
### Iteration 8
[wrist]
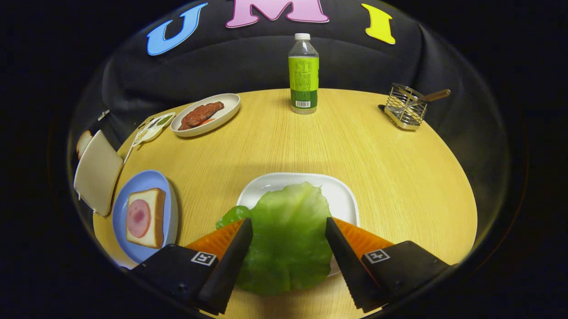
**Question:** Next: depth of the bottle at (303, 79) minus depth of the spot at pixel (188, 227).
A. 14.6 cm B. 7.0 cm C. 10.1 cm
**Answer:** C

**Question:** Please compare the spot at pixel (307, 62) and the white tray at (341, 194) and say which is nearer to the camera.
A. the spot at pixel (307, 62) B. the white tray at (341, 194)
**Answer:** B


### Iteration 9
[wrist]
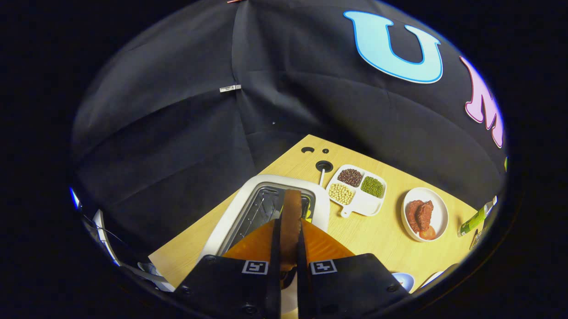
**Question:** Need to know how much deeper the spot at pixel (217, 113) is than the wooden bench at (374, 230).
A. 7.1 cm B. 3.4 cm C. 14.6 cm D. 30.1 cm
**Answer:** D


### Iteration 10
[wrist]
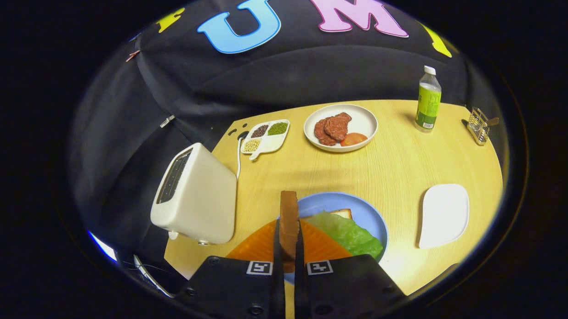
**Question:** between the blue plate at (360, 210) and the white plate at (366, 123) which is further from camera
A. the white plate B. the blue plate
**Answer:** A

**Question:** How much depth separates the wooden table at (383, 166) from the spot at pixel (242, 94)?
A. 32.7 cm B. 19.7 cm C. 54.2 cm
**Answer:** A

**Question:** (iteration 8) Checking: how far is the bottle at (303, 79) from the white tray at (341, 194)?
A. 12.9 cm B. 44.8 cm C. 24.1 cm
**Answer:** C

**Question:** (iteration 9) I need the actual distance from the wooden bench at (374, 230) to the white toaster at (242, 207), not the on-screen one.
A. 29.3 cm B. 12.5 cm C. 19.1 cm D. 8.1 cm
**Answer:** A

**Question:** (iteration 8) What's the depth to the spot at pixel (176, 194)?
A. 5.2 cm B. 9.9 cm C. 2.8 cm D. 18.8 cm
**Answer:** D

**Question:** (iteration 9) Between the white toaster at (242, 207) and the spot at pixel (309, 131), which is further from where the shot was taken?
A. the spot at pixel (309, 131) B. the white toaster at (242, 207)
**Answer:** A

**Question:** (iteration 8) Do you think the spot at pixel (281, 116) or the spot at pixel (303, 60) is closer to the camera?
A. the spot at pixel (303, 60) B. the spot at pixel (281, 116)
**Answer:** A

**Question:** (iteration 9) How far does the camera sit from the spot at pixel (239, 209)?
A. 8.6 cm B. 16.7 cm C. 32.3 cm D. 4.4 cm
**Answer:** B

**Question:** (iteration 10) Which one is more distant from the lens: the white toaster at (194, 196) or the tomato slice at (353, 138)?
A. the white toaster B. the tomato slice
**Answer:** B

